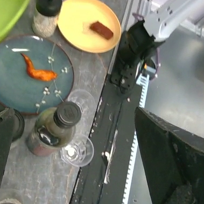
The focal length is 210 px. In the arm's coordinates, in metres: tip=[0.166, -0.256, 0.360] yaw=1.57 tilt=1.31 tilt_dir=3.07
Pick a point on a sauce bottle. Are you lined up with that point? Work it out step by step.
Sauce bottle: pixel (56, 128)
Spot straight below the gripper: (35, 160)
Gap right in the image ~ 0.009 m
Gap up in the image ~ 0.021 m
Image right, in the arm's axes = (cos(yaw), sin(yaw)) = (cos(1.57), sin(1.57)) = (0.001, 1.000)
Image up, in the arm's axes = (-sin(yaw), cos(yaw)) = (-1.000, 0.001)
Move = gap right * image right + gap up * image up = 0.009 * (0.001, 1.000) + 0.021 * (-1.000, 0.001) = (-0.021, 0.009) m
Target = tip + move = (0.166, -0.256) + (-0.021, 0.009) = (0.145, -0.247) m
Distance to move = sqrt((-0.021)**2 + 0.009**2) = 0.023 m
Lined up (within 0.02 m)? 0.023 >= 0.02, so no
